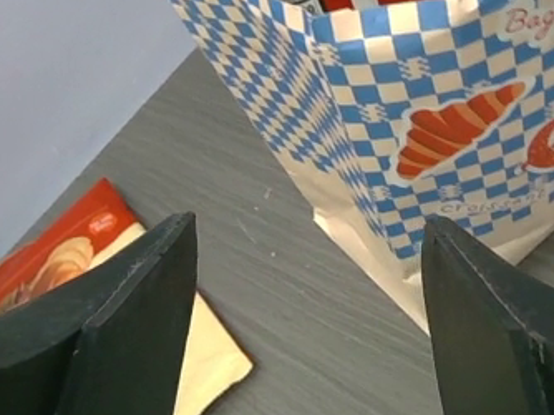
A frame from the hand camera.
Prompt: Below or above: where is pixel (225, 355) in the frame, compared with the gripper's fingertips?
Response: below

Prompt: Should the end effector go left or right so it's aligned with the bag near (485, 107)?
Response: right

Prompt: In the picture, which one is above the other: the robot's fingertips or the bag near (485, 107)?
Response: the bag near (485, 107)

